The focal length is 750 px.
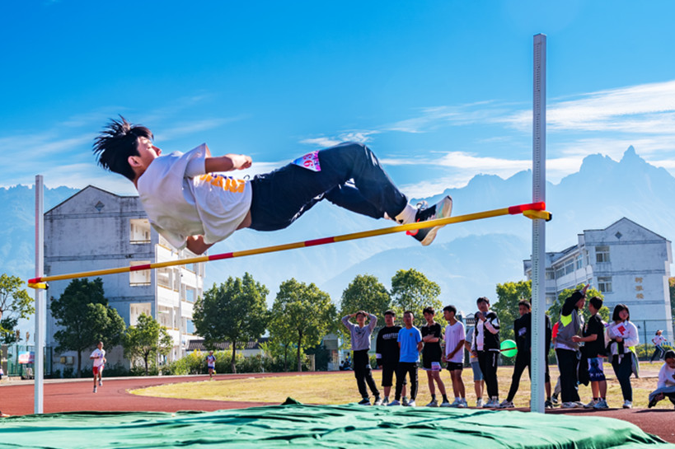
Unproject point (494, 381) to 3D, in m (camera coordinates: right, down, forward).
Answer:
(2.06, 2.05, 9.97)

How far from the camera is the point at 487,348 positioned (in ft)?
31.3

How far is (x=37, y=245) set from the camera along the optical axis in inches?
267

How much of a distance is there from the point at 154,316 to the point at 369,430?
38872mm

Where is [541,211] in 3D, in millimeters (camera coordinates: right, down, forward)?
(1142, -75, 4249)

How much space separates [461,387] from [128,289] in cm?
3491

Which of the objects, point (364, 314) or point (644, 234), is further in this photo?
point (644, 234)

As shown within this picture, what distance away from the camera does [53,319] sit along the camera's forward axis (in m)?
39.7

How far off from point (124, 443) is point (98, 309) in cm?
3724

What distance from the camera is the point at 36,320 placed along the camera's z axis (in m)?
6.90

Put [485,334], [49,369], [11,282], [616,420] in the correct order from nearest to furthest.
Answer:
[616,420], [485,334], [11,282], [49,369]

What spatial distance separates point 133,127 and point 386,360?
21.3 feet

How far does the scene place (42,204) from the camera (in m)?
6.87

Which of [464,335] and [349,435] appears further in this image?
[464,335]

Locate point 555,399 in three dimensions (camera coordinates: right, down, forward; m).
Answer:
(2.93, 2.36, 10.26)

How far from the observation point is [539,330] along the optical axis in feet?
13.8

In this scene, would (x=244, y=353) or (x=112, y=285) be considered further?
(x=244, y=353)

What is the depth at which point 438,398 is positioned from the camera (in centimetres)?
1368

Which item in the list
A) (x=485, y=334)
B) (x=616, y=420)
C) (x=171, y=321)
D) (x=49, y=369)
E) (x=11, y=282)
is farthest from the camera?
(x=171, y=321)

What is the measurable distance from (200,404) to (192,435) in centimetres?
1165

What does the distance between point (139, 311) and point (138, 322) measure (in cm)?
537

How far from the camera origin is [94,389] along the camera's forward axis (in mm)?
21527

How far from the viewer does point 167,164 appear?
163 inches
